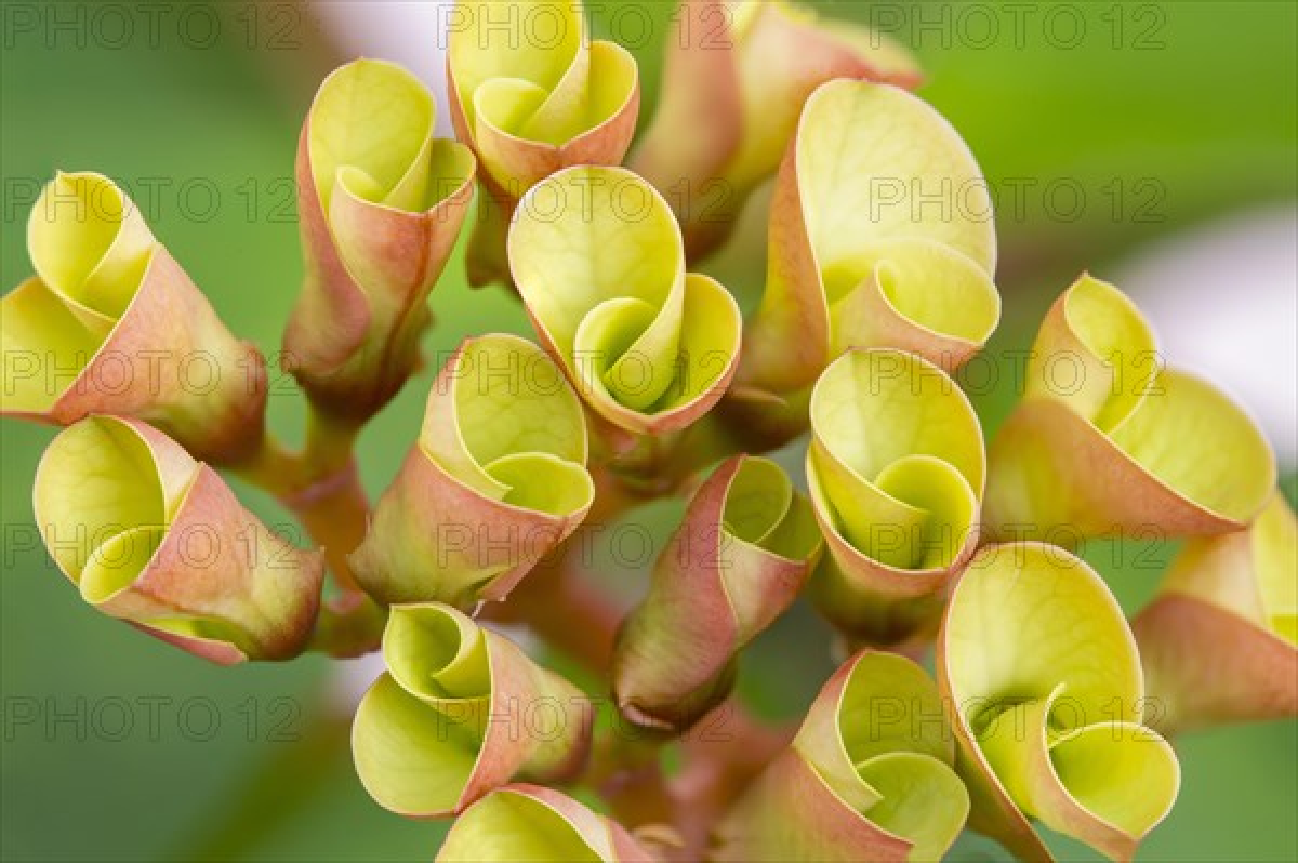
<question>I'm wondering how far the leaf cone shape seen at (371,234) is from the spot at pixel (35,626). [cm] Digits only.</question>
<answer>4.7</answer>
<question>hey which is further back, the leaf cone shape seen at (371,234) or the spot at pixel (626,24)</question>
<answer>spot at pixel (626,24)</answer>
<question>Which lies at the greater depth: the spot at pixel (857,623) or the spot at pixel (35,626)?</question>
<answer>spot at pixel (35,626)</answer>
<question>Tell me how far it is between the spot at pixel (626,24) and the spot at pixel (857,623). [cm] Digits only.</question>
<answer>4.2</answer>
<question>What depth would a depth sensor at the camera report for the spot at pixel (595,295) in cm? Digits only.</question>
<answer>11.6</answer>
